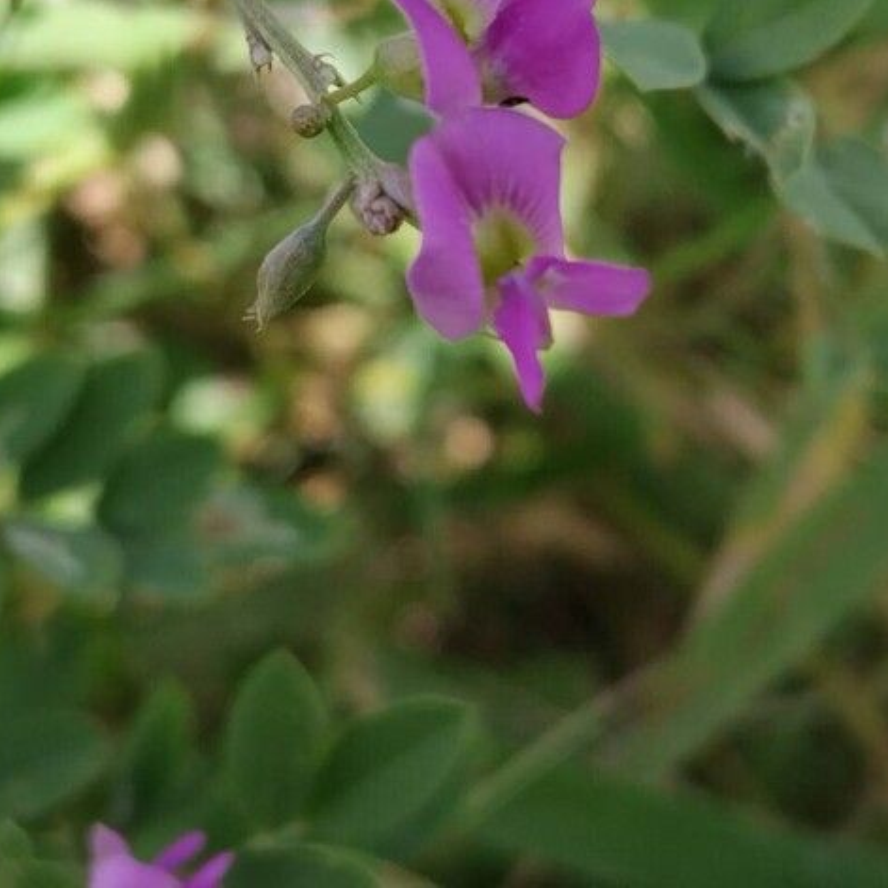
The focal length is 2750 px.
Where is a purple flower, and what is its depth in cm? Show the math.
Pixel: (504, 240)
Edge pixels: (451, 115), (538, 406)
Apparent span = √((538 - 451)² + (406 - 115)²) = 304 px
Physical span ≈ 1.9 cm
Distance = focal length · physical span / apparent span = 2750 · 1.9 / 304 = 17.2 cm
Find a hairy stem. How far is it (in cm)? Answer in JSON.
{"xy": [278, 38], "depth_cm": 17.6}
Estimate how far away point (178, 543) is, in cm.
24.6
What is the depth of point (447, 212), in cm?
16.6
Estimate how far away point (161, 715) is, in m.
0.237
